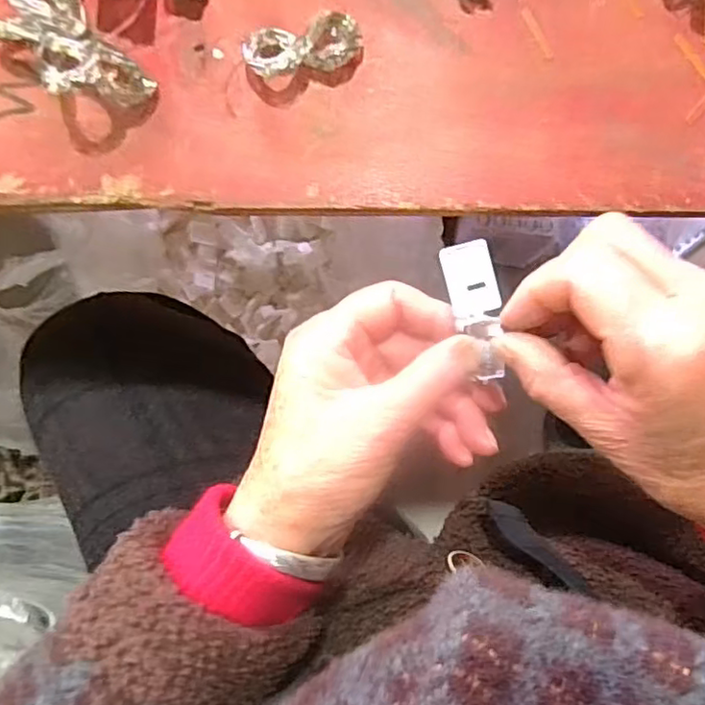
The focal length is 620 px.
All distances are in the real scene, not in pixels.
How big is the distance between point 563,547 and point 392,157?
0.208 m

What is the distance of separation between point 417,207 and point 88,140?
12.4 cm

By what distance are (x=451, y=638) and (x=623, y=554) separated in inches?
7.88

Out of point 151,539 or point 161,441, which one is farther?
point 161,441

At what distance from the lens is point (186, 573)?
23.5 cm

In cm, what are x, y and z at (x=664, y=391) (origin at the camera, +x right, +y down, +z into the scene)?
(9.8, 1.2, 18.0)

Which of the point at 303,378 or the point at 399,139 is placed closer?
the point at 303,378

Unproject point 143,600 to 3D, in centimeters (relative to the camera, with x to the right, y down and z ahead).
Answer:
(-7.3, 9.1, 22.8)

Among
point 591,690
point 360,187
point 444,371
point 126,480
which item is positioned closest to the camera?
point 591,690

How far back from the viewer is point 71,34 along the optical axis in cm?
26.4

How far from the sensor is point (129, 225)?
636 mm

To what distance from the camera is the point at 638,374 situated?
0.184 m

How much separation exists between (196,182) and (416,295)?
0.093m

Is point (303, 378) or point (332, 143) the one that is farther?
point (332, 143)

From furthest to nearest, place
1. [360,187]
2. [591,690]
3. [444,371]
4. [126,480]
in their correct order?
[126,480], [360,187], [444,371], [591,690]

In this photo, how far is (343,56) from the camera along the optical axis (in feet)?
0.876

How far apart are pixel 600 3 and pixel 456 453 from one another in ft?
0.642

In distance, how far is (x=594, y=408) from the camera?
212 mm

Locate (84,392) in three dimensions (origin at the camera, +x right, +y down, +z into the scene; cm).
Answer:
(-15.4, 3.0, 40.9)

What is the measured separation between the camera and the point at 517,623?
16.8cm

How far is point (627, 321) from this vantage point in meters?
0.183

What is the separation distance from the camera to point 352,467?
0.741 ft
